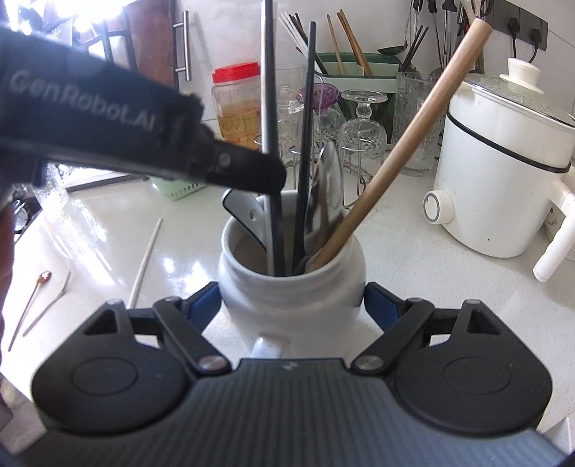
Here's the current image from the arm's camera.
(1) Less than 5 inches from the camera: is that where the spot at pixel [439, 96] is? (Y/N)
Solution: Y
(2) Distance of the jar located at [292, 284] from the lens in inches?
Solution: approx. 4.1 inches
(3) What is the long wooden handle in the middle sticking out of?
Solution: The white ceramic-looking container
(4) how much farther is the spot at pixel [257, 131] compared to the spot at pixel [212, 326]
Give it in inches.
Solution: approx. 9.7 inches
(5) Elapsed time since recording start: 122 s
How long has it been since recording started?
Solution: 122 s
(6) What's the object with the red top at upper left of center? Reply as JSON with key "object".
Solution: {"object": "clear jar with a red lid"}
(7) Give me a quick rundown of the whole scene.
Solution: A dark gripper labelled GenRobot.AI reaches over a glossy white surface, close to a white container full of utensils. Behind it are glassware, a red-lidded jar, a green holder with more utensils, and a white pot-like appliance on the right. A few thin utensils lie loose on the left.
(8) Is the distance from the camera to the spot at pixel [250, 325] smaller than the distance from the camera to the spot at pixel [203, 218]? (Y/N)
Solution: Y
